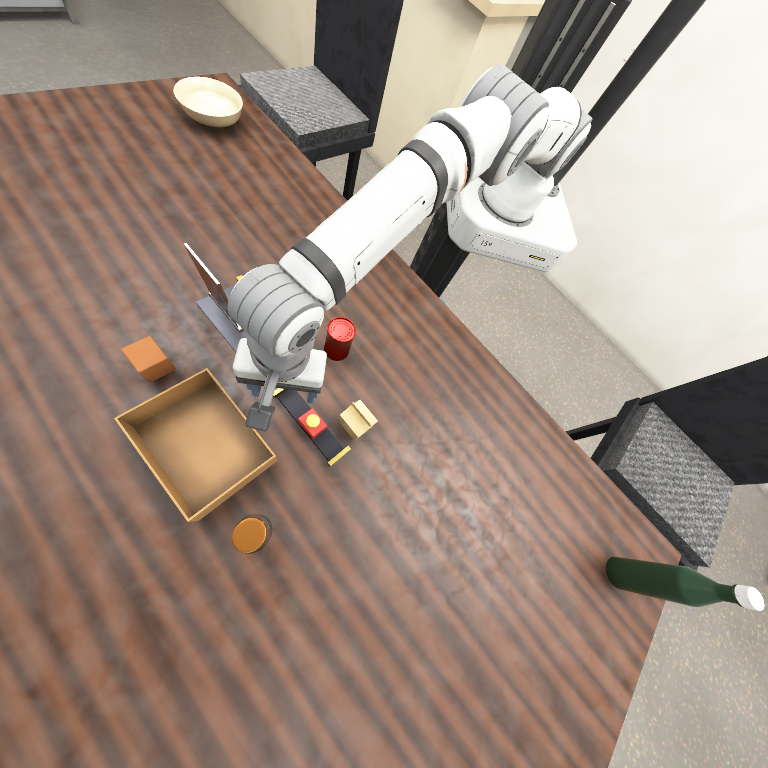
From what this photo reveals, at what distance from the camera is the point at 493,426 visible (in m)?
0.700

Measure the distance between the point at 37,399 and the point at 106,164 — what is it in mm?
566

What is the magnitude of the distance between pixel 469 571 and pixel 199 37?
3747 millimetres

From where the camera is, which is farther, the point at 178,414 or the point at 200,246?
the point at 200,246

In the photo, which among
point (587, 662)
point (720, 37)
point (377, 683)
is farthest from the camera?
point (720, 37)

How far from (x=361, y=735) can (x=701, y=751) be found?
200.2cm

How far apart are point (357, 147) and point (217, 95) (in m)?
0.607

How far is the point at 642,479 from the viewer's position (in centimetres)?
91.8

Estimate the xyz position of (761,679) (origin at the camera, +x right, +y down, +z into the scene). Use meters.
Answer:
(1.906, 1.492, 1.528)

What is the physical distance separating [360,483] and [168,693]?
1.222 ft

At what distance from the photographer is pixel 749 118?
131.2 cm

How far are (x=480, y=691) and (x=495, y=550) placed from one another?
0.697ft

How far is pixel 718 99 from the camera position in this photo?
1.341m

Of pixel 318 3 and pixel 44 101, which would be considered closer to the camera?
pixel 44 101

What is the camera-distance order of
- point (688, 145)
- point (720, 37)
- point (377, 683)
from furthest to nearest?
point (688, 145) > point (720, 37) > point (377, 683)

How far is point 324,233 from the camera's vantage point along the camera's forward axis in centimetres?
28.0

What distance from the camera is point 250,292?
0.265 m

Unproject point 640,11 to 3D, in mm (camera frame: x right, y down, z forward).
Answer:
(1153, -1674, 1360)

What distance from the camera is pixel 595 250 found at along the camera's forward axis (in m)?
1.979

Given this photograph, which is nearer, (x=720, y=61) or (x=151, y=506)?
(x=151, y=506)

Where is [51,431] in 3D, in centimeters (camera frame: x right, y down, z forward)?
(-52.5, 7.5, 47.8)

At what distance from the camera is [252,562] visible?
1.585 ft

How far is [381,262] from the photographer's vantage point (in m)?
0.799
